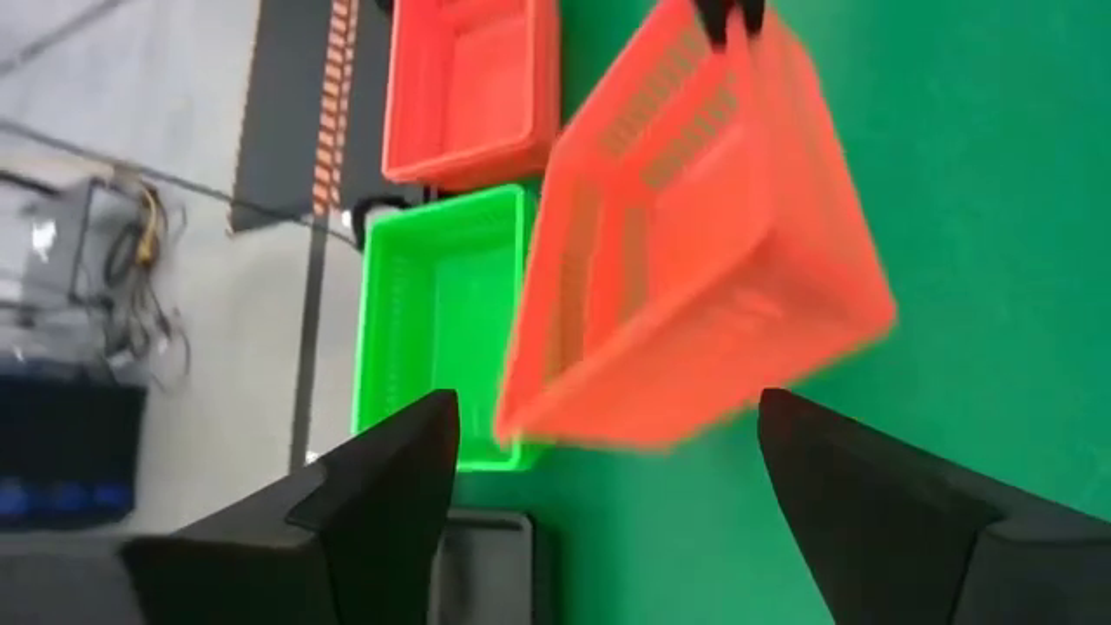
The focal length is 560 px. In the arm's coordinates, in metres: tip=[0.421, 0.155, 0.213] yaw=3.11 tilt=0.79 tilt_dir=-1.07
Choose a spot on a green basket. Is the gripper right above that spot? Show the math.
Green basket: at (434, 322)
Where the gripper would land: (699, 443)
Offset right in the image ≈ -0.201 m
Offset up in the image ≈ 0.099 m
Image right, in the arm's axes = (cos(yaw), sin(yaw)) = (cos(3.11), sin(3.11)) = (-1.000, 0.032)
Image up, in the arm's axes = (-sin(yaw), cos(yaw)) = (-0.032, -1.000)
Move = offset right × image right + offset up × image up = -0.201 × (-1.000, 0.032) + 0.099 × (-0.032, -1.000) = (0.198, -0.105) m
New position = tip + move = (0.421, 0.155) + (0.198, -0.105) = (0.619, 0.050) m
Length of the move = √(0.198² + (-0.105)²) = 0.224 m
Lined up (within 0.02 m)? 0.224 ≥ 0.02, so no
